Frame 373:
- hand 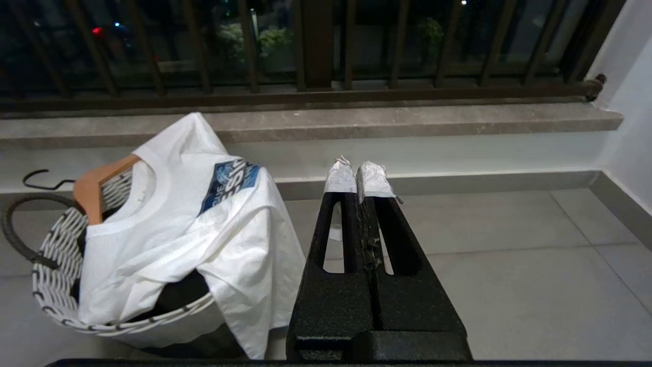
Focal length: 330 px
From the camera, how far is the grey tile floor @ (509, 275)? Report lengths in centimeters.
~83.0 cm
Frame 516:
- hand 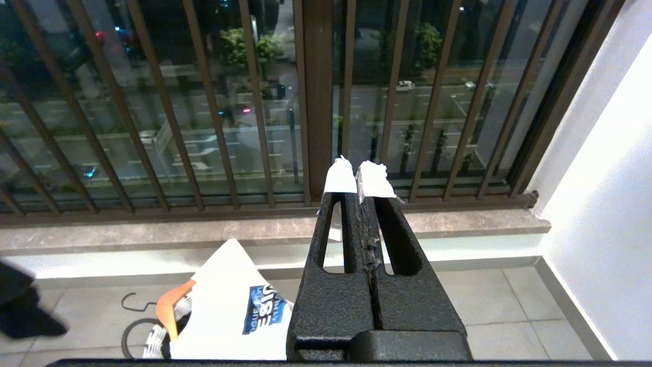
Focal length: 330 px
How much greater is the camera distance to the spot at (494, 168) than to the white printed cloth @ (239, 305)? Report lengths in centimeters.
~24.6 cm
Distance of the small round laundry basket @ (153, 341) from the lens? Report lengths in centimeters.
~84.9 cm
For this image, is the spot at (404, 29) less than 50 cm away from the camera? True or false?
false
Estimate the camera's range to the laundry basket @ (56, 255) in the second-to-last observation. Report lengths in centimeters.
~53.1 cm
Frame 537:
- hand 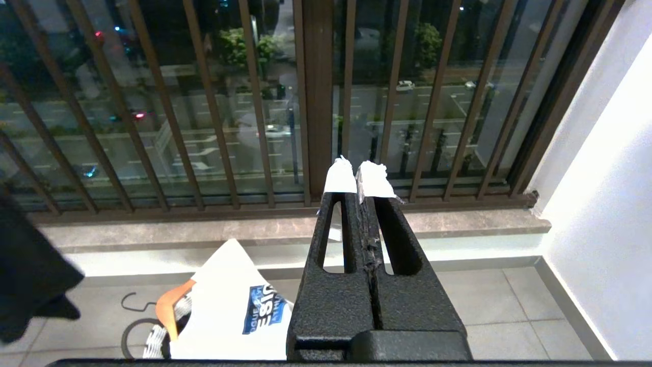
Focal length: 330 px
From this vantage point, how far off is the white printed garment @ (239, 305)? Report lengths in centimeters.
~89.6 cm
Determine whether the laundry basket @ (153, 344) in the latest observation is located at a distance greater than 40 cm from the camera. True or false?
true
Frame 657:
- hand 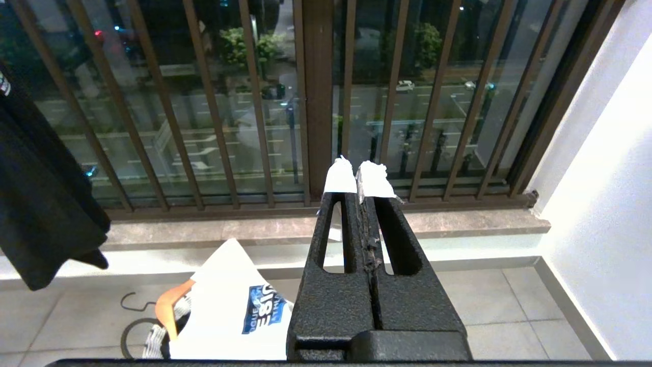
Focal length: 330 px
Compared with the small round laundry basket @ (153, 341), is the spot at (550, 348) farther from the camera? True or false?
true
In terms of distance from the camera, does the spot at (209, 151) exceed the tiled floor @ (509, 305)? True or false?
false
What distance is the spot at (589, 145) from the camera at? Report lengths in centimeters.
~97.6 cm
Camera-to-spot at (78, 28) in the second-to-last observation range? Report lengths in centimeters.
~78.0 cm
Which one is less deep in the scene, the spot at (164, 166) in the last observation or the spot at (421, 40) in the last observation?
the spot at (421, 40) in the last observation
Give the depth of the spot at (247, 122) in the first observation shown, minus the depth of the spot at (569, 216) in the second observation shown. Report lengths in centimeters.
-24.3 cm
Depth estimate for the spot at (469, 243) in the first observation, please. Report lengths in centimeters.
~90.8 cm
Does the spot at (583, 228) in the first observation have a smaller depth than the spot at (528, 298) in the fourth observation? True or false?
true
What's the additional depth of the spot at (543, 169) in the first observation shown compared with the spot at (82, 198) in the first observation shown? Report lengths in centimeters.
~45.3 cm
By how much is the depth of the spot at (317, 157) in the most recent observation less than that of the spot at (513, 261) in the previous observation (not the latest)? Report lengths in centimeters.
25.6 cm
